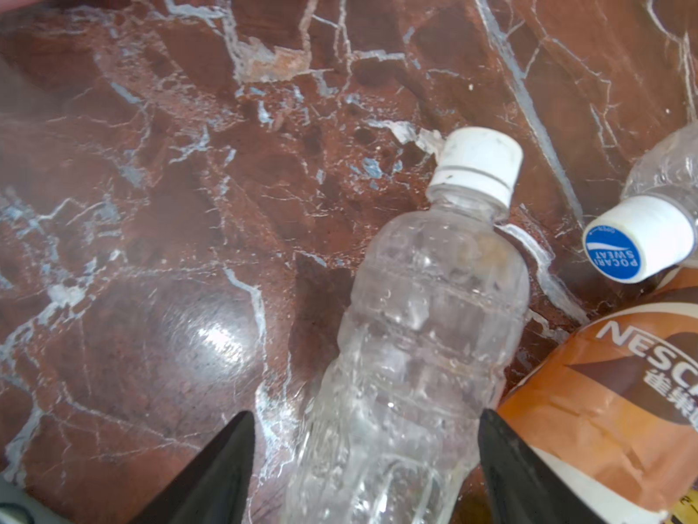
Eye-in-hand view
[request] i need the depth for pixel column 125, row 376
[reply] About 140 mm.
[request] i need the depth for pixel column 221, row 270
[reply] About 142 mm.
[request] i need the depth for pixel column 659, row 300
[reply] About 130 mm.
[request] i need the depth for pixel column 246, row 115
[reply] About 140 mm.
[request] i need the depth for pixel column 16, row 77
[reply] About 134 mm.
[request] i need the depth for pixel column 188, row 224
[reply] About 140 mm.
